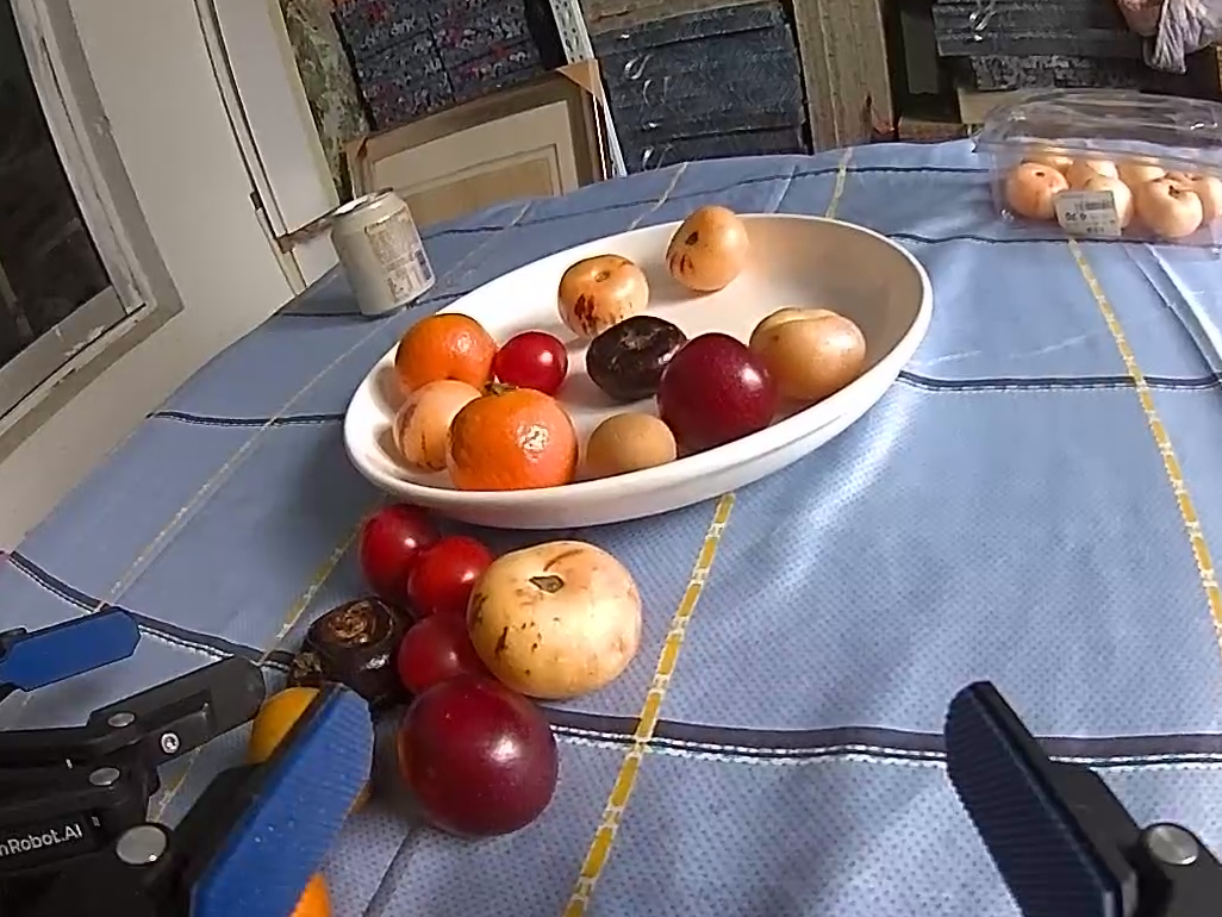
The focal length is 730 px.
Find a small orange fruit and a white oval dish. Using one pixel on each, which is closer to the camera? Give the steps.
Small orange fruit: at (511, 441), depth ≈ 23.5 cm
White oval dish: at (816, 263), depth ≈ 35.2 cm
Depths: 23.5 < 35.2
Answer: small orange fruit
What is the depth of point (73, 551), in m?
0.348
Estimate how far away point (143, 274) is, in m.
1.207
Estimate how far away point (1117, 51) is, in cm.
91.5
